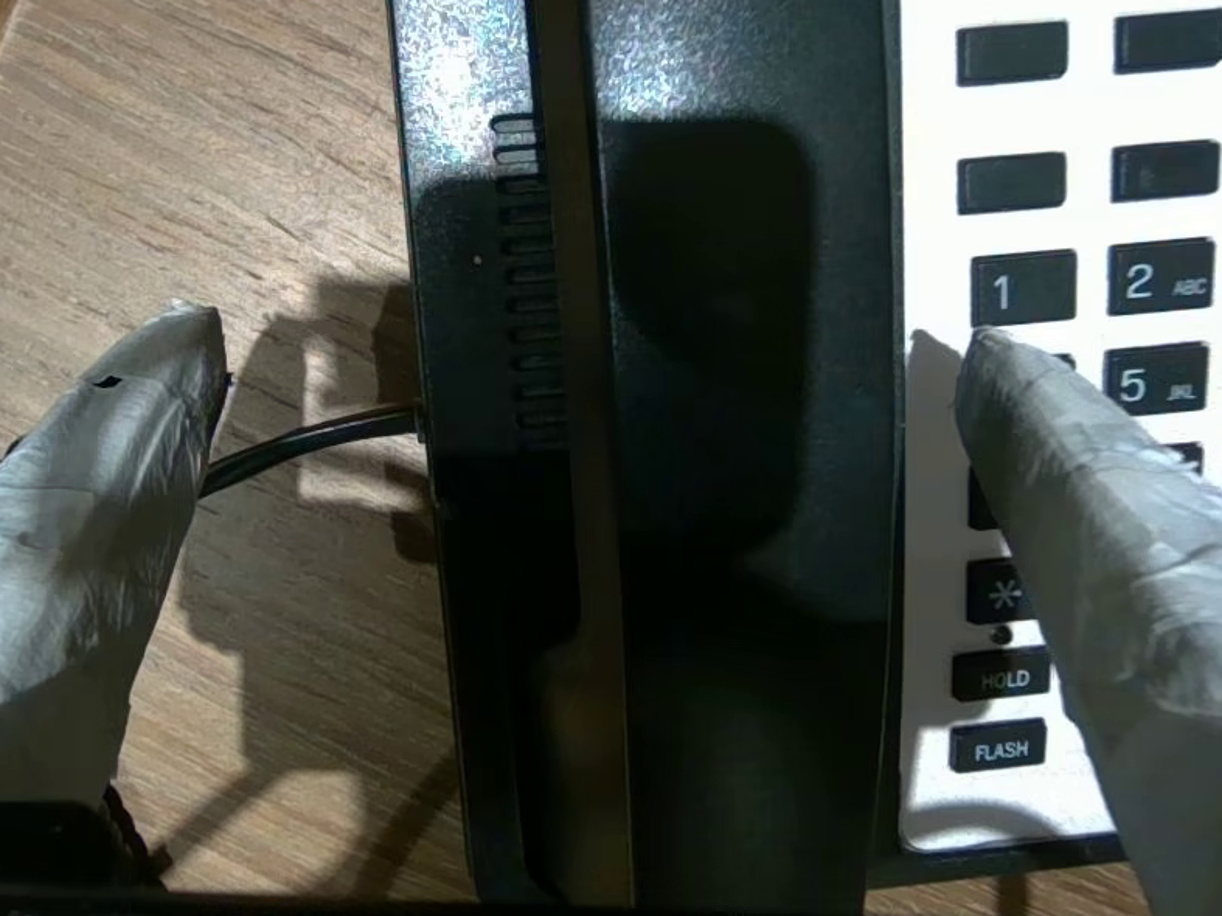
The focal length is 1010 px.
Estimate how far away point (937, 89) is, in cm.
14.5
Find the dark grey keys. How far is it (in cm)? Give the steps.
Pixel: (1179, 292)
Endpoints: (1108, 280), (1212, 272)
Apparent span = √((1212 − 1108)² + (280 − 272)²) = 104 px
True span ≈ 1.6 cm
Distance = focal length × true span ÷ apparent span = 1010 × 1.6 ÷ 104 = 15.5 cm
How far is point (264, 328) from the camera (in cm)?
17.8
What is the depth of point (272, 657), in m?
0.190
